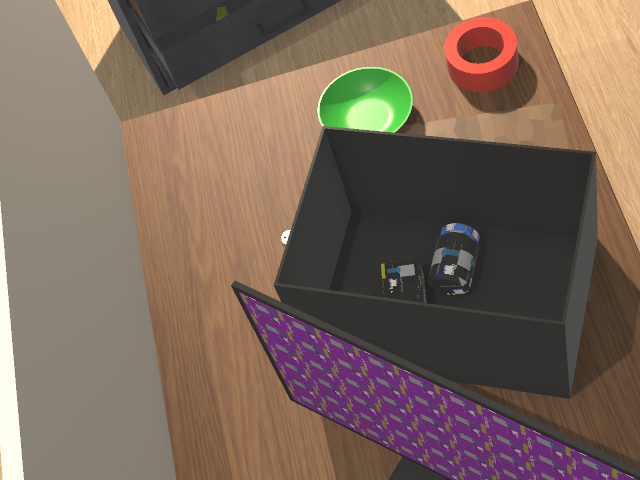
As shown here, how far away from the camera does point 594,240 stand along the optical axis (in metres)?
1.798

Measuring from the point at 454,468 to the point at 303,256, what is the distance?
14.94 inches

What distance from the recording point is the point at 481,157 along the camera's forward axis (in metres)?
1.734

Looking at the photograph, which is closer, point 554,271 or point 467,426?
point 467,426

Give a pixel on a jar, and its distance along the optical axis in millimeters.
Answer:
[454,260], 1799 millimeters

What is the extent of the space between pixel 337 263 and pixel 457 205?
20.2cm

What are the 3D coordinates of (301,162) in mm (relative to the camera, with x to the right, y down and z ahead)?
(-30, -125, 2023)

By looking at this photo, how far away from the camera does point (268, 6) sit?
271.8 cm

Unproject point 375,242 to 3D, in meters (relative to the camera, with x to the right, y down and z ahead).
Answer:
(0.084, 0.004, 1.913)

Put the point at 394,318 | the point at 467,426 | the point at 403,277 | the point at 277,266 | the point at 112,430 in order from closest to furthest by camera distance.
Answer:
1. the point at 467,426
2. the point at 112,430
3. the point at 394,318
4. the point at 403,277
5. the point at 277,266

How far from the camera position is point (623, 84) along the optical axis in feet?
8.985

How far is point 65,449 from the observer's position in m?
1.301

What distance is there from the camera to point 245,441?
1.786 m

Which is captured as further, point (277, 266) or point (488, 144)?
point (277, 266)

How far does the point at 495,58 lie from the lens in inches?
78.53

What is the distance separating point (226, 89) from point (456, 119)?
3.459ft

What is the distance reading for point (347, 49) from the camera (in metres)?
2.944

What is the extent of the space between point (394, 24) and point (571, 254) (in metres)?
1.252
